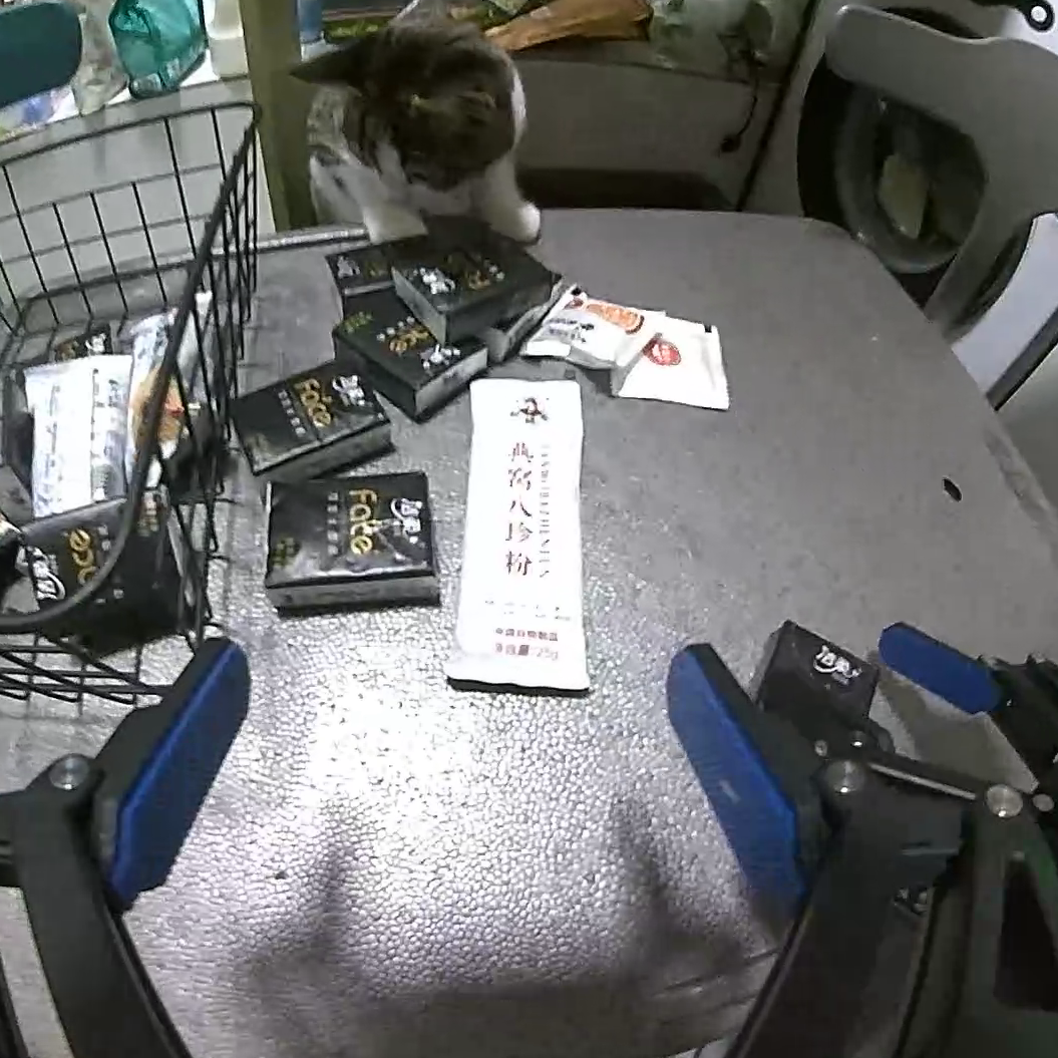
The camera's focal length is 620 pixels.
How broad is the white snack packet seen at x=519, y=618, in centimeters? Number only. 4.6
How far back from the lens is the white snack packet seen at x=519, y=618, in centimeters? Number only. 22.2
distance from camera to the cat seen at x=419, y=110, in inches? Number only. 9.6
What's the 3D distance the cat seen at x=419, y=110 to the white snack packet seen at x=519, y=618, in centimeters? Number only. 22.1
